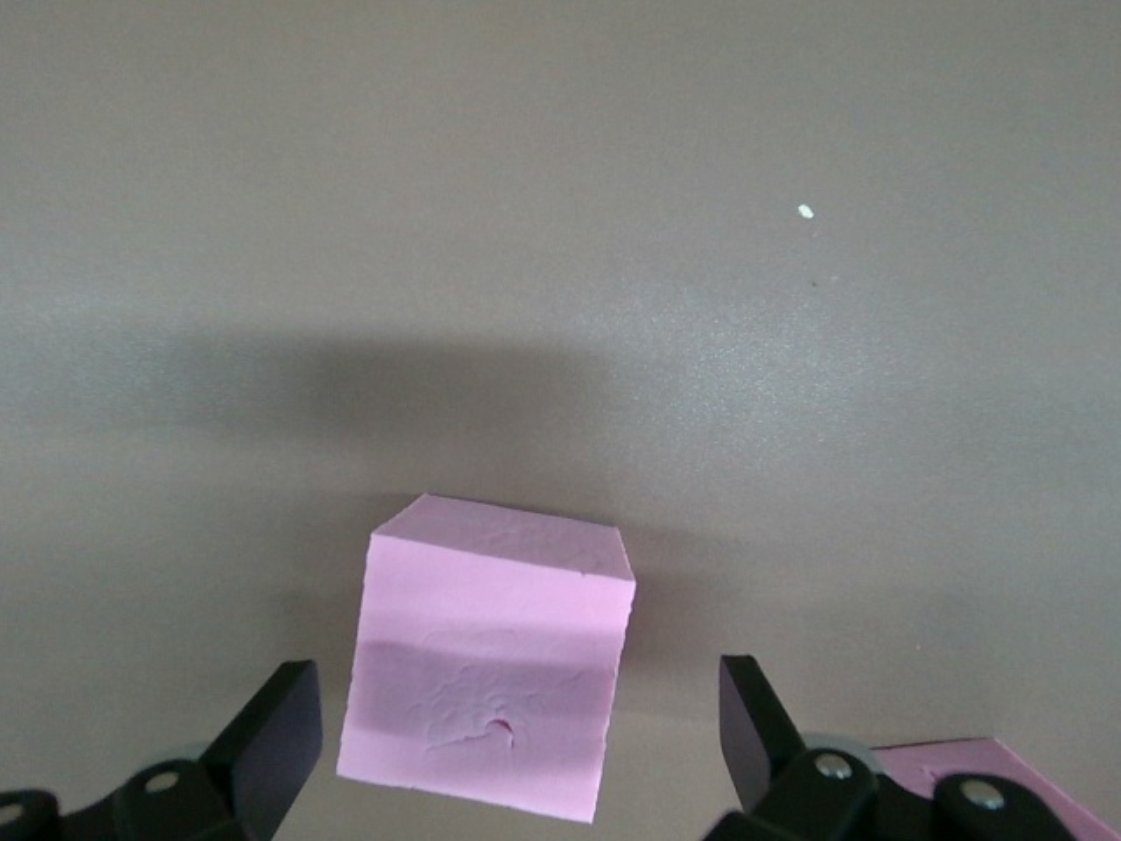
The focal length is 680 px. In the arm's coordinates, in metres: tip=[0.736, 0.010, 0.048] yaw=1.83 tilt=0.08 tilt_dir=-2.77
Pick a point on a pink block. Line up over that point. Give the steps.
Pink block: pixel (496, 608)
Spot straight below the gripper: (520, 670)
Error right in the picture ≈ -0.005 m
Error up in the picture ≈ 0.017 m
Picture right, in the arm's axes = (cos(yaw), sin(yaw)) = (cos(1.83), sin(1.83)) = (-0.256, 0.967)
Picture up, in the arm's axes = (-sin(yaw), cos(yaw)) = (-0.967, -0.256)
Move = error right × picture right + error up × picture up = -0.005 × (-0.256, 0.967) + 0.017 × (-0.967, -0.256) = (-0.015, -0.009) m
New position = tip + move = (0.736, 0.010) + (-0.015, -0.009) = (0.721, 0.001) m
Distance to move = √((-0.015)² + (-0.009)²) = 0.017 m
Lined up before the move (within 0.02 m)? 0.017 < 0.02, so yes
